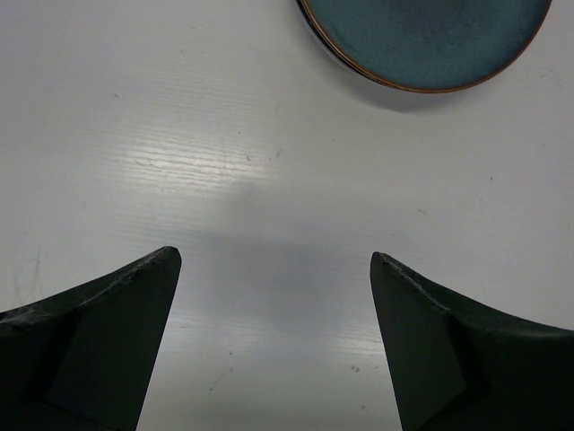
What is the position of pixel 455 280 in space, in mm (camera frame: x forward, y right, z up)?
(336, 161, -59)

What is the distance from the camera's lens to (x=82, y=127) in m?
0.282

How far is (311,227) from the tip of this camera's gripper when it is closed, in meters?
0.167

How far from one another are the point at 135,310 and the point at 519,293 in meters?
0.368

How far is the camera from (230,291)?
30.8cm

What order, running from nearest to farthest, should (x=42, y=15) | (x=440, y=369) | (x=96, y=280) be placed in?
(x=440, y=369), (x=96, y=280), (x=42, y=15)

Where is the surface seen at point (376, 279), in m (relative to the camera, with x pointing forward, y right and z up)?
(0.137, 0.035, -0.024)

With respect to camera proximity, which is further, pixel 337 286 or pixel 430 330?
pixel 337 286

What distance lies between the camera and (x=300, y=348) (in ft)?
1.052

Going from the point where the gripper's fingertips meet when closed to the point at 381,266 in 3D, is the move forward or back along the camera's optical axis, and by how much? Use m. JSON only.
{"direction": "back", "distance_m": 0.020}

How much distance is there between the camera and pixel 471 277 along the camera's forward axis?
1.109ft

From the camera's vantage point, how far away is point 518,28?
0.915 feet

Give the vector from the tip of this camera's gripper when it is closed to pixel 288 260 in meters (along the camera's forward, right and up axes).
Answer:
(0.164, 0.007, -0.021)

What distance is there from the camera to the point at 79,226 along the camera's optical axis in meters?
0.287

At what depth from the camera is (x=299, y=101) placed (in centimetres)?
30.4

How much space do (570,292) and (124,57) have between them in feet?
1.552

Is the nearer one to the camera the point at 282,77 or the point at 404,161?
the point at 282,77

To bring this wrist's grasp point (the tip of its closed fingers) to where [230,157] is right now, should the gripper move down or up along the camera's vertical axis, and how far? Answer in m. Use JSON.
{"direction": "up", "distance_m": 0.069}

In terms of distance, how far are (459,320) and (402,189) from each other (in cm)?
26.1

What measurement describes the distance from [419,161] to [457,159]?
39 mm

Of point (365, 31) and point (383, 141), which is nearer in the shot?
point (365, 31)

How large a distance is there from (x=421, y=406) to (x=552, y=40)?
39.0 centimetres

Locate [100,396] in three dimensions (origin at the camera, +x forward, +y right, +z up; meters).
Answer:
(0.090, -0.048, -0.046)

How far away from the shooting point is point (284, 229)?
1.018 ft

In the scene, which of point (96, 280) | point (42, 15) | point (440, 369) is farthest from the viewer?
point (42, 15)

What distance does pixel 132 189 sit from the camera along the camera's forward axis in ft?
0.953

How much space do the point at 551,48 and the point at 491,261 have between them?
211 mm
